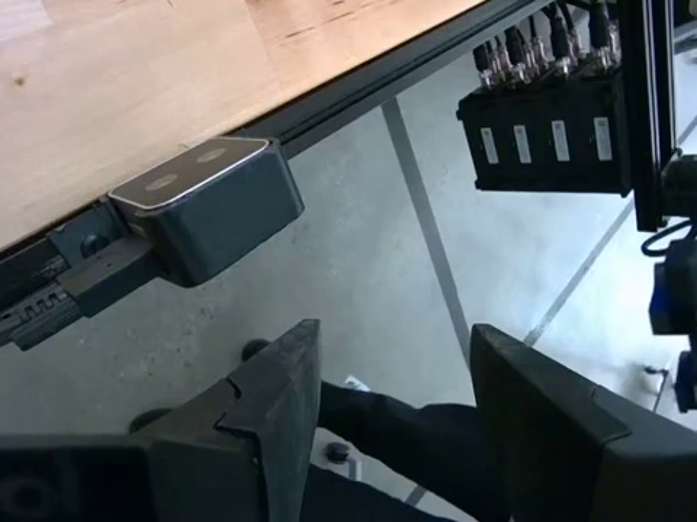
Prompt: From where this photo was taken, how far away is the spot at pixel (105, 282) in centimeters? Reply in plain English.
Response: The spot at pixel (105, 282) has a depth from the camera of 12.7cm.

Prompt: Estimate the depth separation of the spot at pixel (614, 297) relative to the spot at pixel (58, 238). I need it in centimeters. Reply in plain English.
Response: The spot at pixel (614, 297) is farther from the camera than the spot at pixel (58, 238) by 261.1cm.

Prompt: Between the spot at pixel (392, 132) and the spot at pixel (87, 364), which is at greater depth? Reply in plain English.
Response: Of the spot at pixel (392, 132) and the spot at pixel (87, 364), the camera is farther from the spot at pixel (392, 132).

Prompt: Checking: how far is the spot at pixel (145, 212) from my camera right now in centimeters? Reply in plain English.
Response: The estimated depth of the spot at pixel (145, 212) from the camera is 12.5cm.

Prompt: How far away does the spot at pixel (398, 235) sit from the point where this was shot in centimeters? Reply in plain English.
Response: Along the camera's viewing axis, the spot at pixel (398, 235) is 148.3cm out.

